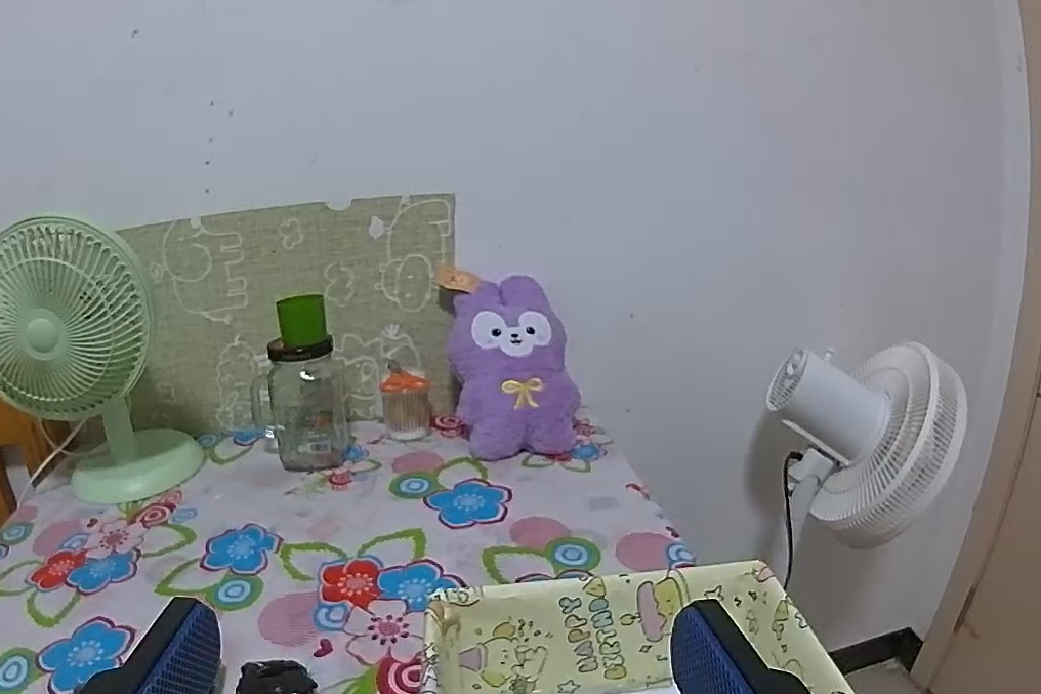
**Question:** Would a ruler show the purple plush toy @ column 519, row 401 as wider than 20cm?
1. No 2. Yes
**Answer:** 1

**Question:** Camera-to-purple plush toy @ column 519, row 401 range?
1. 103.6cm 2. 67.8cm
**Answer:** 2

